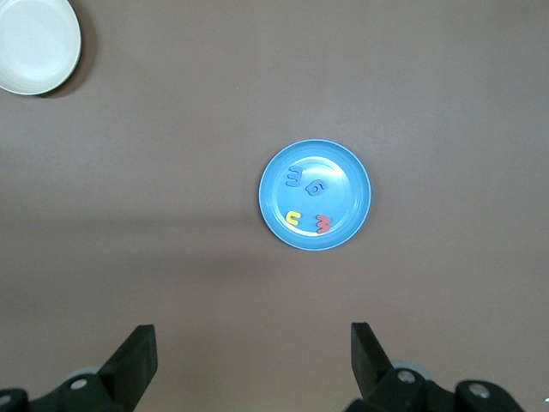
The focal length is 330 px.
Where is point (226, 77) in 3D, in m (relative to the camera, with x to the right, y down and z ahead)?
(-0.090, -0.232, 0.593)

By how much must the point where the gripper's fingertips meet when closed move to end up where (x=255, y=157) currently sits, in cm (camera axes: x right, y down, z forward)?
(-2.8, -15.1, 44.3)

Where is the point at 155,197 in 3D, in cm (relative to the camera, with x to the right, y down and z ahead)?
(-22.6, -1.8, 62.2)

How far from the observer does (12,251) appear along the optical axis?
645 millimetres

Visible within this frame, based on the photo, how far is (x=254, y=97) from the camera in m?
0.595

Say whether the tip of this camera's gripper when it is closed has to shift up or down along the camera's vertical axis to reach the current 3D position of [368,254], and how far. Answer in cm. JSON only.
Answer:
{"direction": "down", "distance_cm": 2.8}

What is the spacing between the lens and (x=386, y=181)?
602mm

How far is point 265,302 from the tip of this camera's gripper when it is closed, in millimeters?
489

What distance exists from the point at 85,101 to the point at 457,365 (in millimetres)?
864

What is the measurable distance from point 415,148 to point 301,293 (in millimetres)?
338

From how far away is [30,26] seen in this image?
591mm

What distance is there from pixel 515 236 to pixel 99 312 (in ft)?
2.644

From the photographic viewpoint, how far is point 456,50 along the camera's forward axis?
572mm

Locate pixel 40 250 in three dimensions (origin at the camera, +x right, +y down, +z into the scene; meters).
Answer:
(-0.460, 0.084, 0.642)

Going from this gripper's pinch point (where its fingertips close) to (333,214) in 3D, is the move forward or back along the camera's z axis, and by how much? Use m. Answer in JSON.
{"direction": "forward", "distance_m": 0.441}

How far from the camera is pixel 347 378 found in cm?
64.8

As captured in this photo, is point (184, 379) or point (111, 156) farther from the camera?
point (184, 379)

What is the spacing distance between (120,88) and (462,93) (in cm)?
61.4

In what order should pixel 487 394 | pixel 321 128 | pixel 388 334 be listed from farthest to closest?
pixel 388 334 > pixel 321 128 > pixel 487 394

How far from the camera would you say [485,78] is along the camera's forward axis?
22.64 inches

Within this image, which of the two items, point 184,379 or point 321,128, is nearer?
point 321,128

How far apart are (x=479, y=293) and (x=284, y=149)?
453mm

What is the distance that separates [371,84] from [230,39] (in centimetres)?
26.1

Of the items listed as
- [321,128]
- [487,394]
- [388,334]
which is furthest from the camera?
[388,334]

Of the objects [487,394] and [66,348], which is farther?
[66,348]

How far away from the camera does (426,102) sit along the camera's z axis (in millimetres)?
584

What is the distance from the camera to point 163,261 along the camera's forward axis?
25.02 inches
